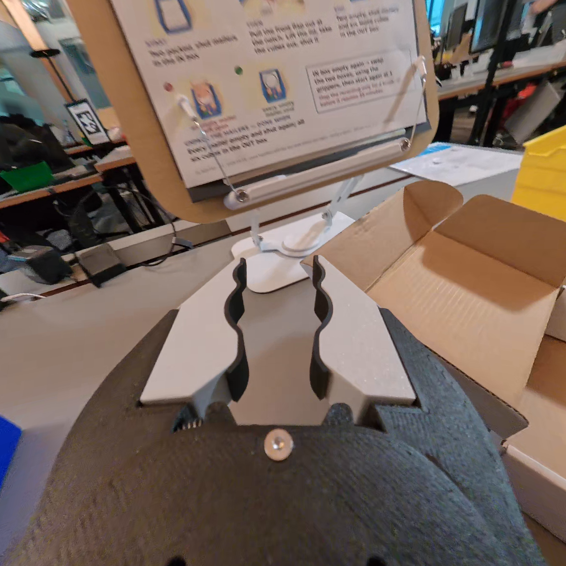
Of the spot at pixel <79, 211> and the spot at pixel <67, 307>, the lower depth value goes to the spot at pixel <67, 307>.
The spot at pixel <454, 220> sits 21.6 cm from the camera.
Comparing the spot at pixel <143, 205> and the spot at pixel <229, 98>, the smaller distance from the camera belongs to the spot at pixel <229, 98>.
The camera sees the spot at pixel <211, 89> at a depth of 21.2 cm.
The camera is separated from the spot at pixel <266, 72> by 22.0 cm.
